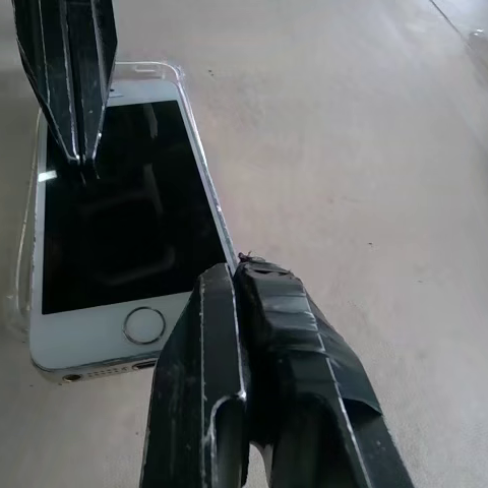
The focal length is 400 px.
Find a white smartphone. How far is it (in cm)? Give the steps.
Position in the image: (122, 248)
Opposite edges: (35, 230), (226, 230)
Span in pixels = 226 - 35 = 191 px
True span: about 5.8 cm
Depth = focal length * true span / span in pixels = 400 * 5.8 / 191 = 12.1 cm
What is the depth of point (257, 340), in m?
0.066
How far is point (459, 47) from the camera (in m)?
0.229
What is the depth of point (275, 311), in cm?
6.8
